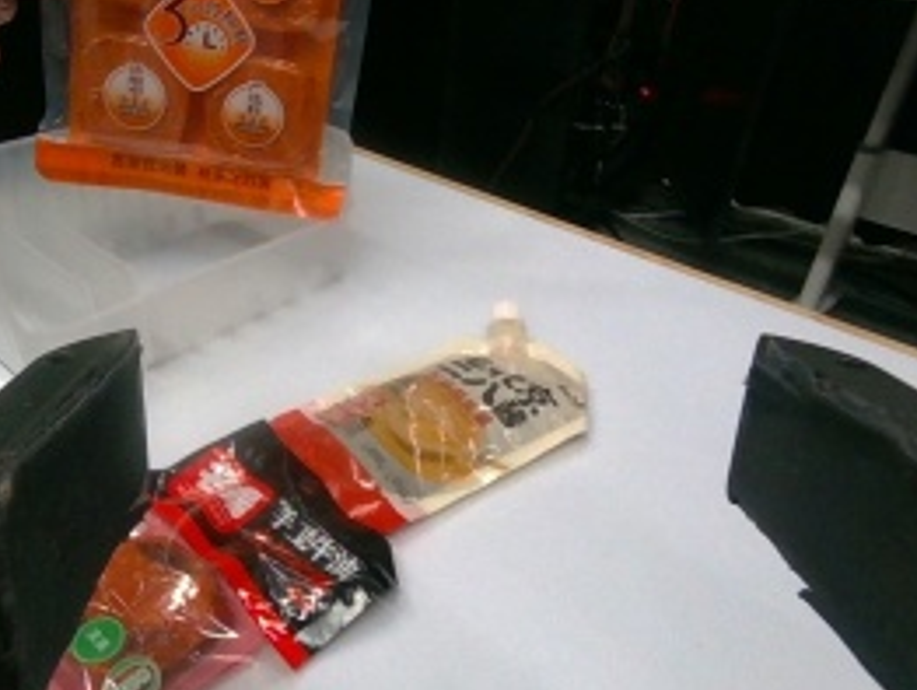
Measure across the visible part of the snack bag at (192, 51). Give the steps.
Actual span ~ 17.4 cm
Edges: (48, 34), (353, 71)
Span in pixels = sqrt((353 - 48)**2 + (71 - 34)**2) = 307 px
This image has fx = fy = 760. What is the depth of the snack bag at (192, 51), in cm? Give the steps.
Depth = focal length * actual span / span in pixels = 760 * 17.4 / 307 = 43.1 cm
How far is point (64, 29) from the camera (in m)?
0.42
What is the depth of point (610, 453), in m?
0.37
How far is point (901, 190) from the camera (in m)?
1.51
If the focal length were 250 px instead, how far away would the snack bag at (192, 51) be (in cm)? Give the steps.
Depth = focal length * actual span / span in pixels = 250 * 17.4 / 307 = 14.2 cm
